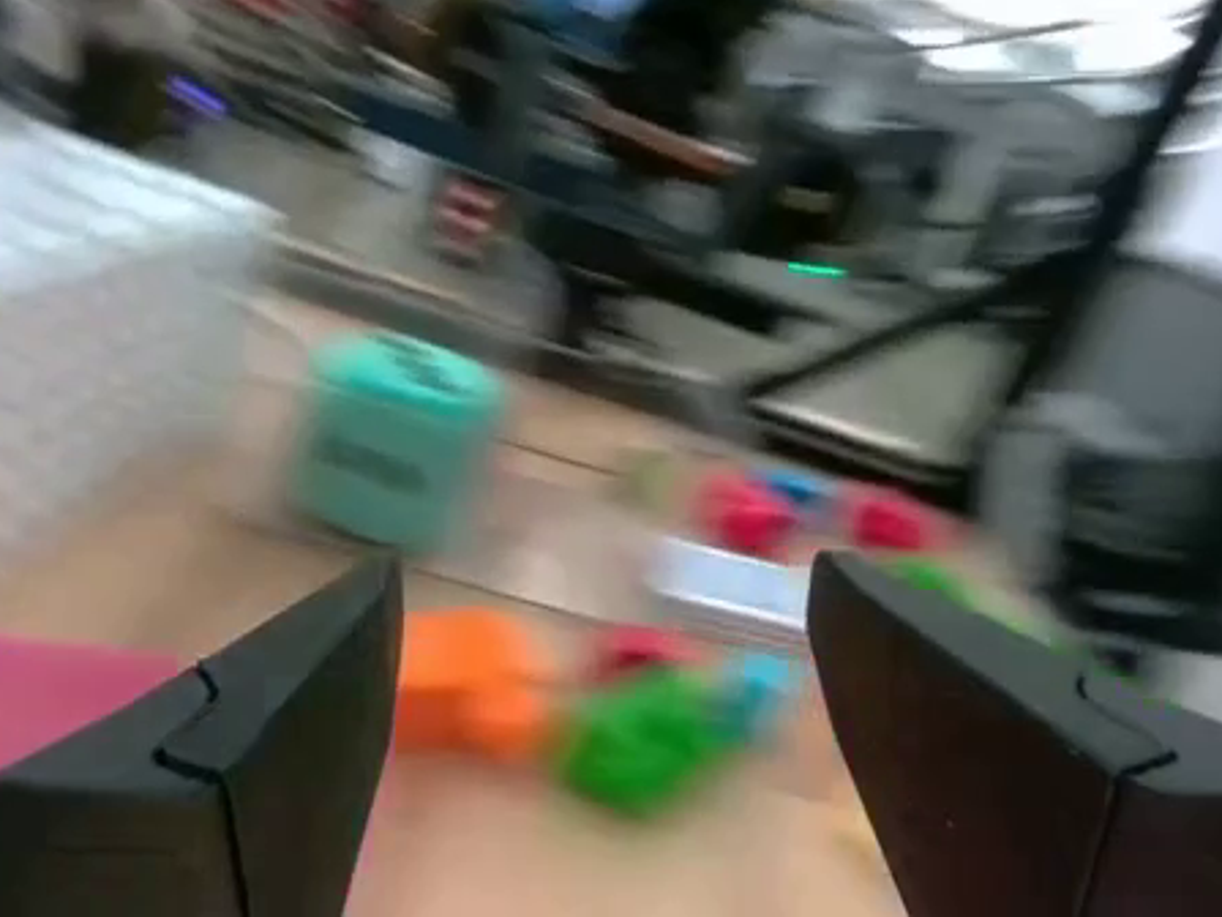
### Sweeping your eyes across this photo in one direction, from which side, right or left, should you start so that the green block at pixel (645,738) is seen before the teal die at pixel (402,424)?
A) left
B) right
B

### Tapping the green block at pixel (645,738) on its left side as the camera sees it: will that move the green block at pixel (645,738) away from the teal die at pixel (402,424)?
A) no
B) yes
B

